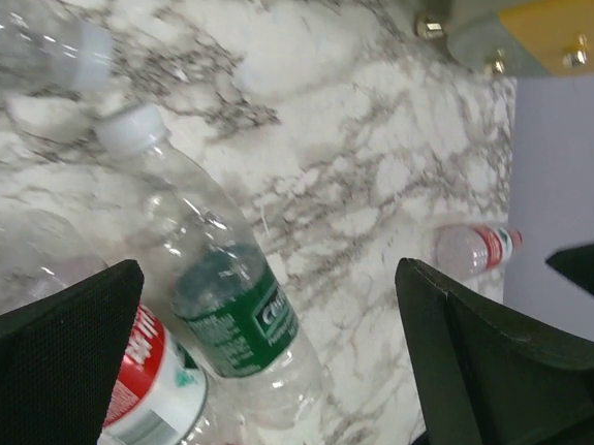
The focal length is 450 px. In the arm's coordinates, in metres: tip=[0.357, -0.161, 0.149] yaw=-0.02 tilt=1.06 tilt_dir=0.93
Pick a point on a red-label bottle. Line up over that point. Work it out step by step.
Red-label bottle: at (152, 372)
Going straight down, the gripper lands at: (91, 230)
Error right in the picture ≈ 0.000 m
Error up in the picture ≈ -0.061 m
Picture right, in the arm's axes = (cos(yaw), sin(yaw)) = (cos(-0.02), sin(-0.02)) = (1.000, -0.020)
Picture up, in the arm's axes = (-sin(yaw), cos(yaw)) = (0.020, 1.000)
Move = error right × picture right + error up × picture up = 0.000 × (1.000, -0.020) + (-0.061) × (0.020, 1.000) = (-0.001, -0.061) m
New position = tip + move = (0.357, -0.161) + (-0.001, -0.061) = (0.356, -0.222) m
Length of the move = √((-0.001)² + (-0.061)²) = 0.061 m
Already lined up (within 0.02 m)? 0.061 ≥ 0.02, so no
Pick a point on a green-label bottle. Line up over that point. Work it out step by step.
Green-label bottle: at (235, 310)
Going straight down, the gripper lands at: (91, 230)
Error right in the picture ≈ 0.055 m
Error up in the picture ≈ -0.045 m
Picture right, in the arm's axes = (cos(yaw), sin(yaw)) = (cos(-0.02), sin(-0.02)) = (1.000, -0.020)
Picture up, in the arm's axes = (-sin(yaw), cos(yaw)) = (0.020, 1.000)
Move = error right × picture right + error up × picture up = 0.055 × (1.000, -0.020) + (-0.045) × (0.020, 1.000) = (0.054, -0.046) m
New position = tip + move = (0.357, -0.161) + (0.054, -0.046) = (0.411, -0.207) m
Length of the move = √(0.054² + (-0.046)²) = 0.071 m
Already lined up (within 0.02 m)? 0.071 ≥ 0.02, so no
